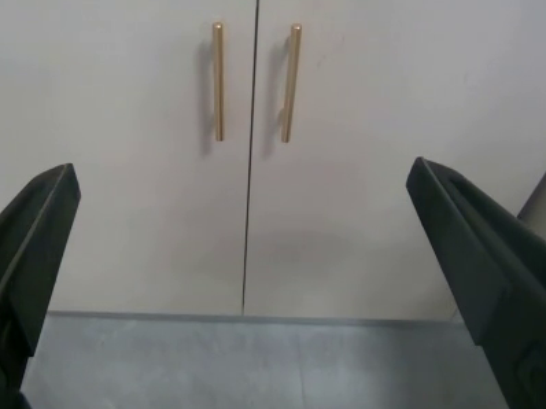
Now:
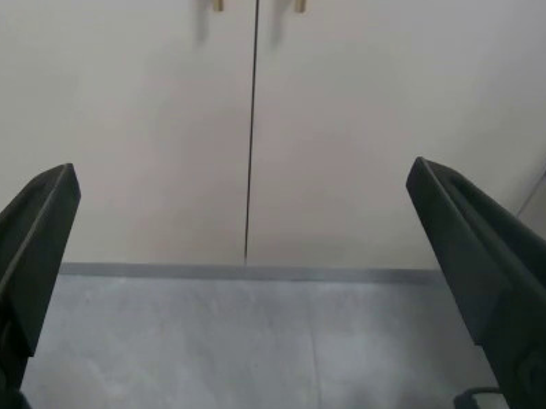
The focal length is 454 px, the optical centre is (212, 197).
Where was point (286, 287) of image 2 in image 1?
[279, 329]
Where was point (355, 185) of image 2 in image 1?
[338, 255]
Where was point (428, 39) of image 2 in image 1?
[394, 152]
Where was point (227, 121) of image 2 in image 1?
[226, 208]
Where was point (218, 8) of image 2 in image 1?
[220, 134]
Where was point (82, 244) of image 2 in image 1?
[100, 298]
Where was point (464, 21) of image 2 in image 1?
[422, 140]
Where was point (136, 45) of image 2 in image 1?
[151, 155]
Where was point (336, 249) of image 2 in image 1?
[323, 302]
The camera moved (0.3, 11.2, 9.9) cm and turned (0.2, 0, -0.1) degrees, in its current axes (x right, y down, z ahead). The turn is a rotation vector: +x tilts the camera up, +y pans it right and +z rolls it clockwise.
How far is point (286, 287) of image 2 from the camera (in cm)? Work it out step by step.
Match in image 1: (279, 329)
Lens distortion: small
With the camera's turn undone = (279, 329) rotated by (-0.2, 0, 0.1) degrees = (279, 331)
Shift in y = 331 - 287 = 44 px
Pixels from centre = 331 - 197 = 134 px
Depth = (focal length * move down - pixels from centre * move ahead) / shift = (454 * 11.2 - 134 * 9.9) / 44 = (5084.8 - 1326.6) / 44 = 3758.2 / 44 = 85.4 cm
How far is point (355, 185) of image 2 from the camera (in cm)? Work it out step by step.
Match in image 1: (338, 255)
Lens distortion: small
With the camera's turn undone = (338, 255) rotated by (-0.2, 0, 0.1) degrees = (338, 257)
Shift in y = 257 - 185 = 72 px
Pixels from centre = 257 - 197 = 60 px
Depth = (focal length * move down - pixels from centre * move ahead) / shift = (454 * 11.2 - 60 * 9.9) / 72 = (5084.8 - 594) / 72 = 4490.8 / 72 = 62.4 cm
